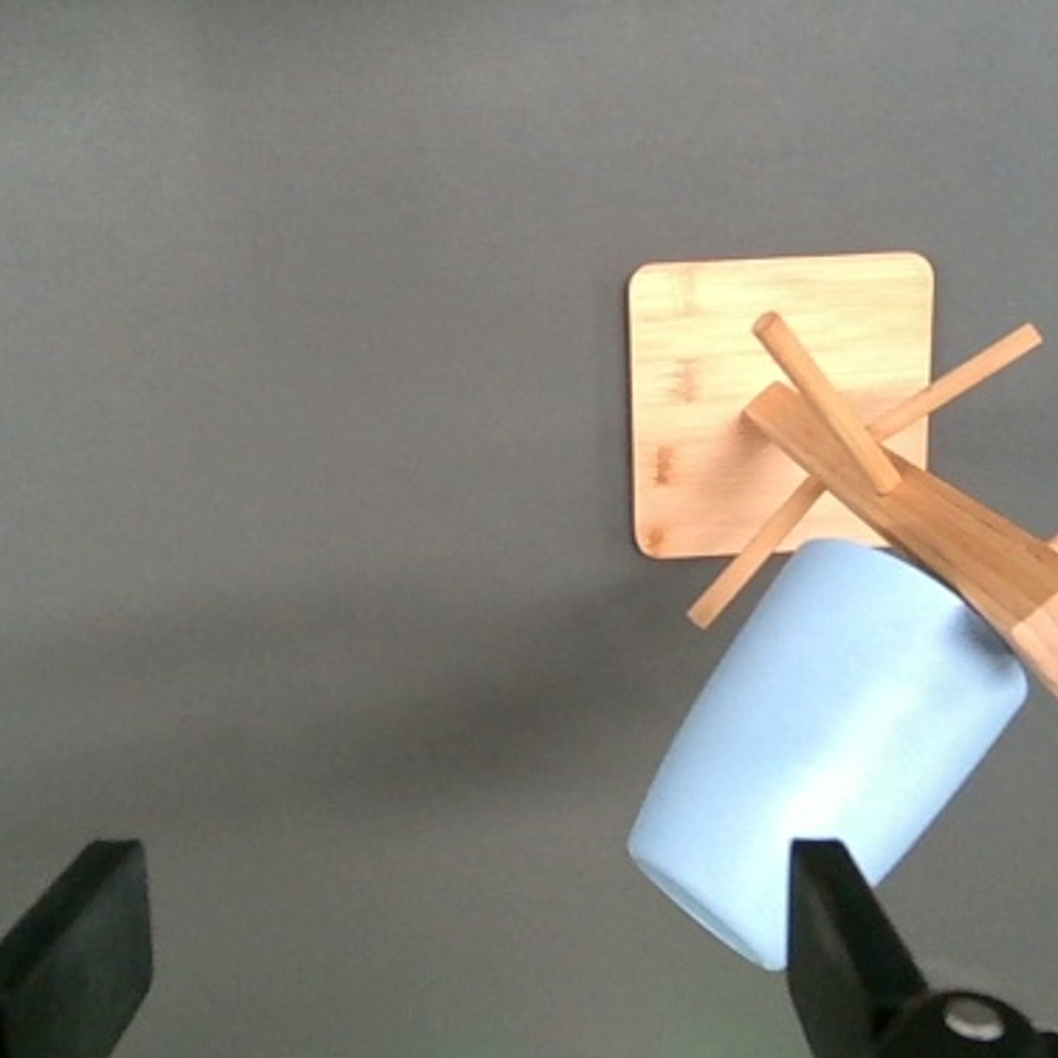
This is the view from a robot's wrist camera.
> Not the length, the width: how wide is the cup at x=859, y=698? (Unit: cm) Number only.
7.0
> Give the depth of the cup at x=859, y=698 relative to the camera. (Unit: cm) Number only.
29.1
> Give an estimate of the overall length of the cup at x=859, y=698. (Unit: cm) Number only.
11.1
